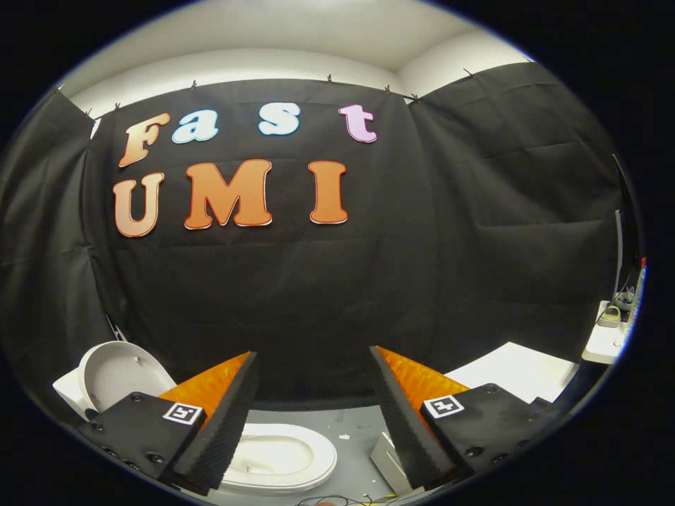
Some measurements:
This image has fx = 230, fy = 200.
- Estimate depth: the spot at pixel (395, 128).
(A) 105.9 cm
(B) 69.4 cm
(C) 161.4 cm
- (A)
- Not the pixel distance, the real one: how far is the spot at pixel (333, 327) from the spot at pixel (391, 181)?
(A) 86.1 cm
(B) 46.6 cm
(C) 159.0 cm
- (A)
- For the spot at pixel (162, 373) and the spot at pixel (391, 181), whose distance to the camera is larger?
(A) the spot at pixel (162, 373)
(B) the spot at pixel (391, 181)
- (B)
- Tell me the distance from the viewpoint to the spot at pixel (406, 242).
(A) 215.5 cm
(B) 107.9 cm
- (B)
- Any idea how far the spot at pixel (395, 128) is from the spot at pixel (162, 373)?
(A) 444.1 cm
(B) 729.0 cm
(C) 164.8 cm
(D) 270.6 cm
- (C)
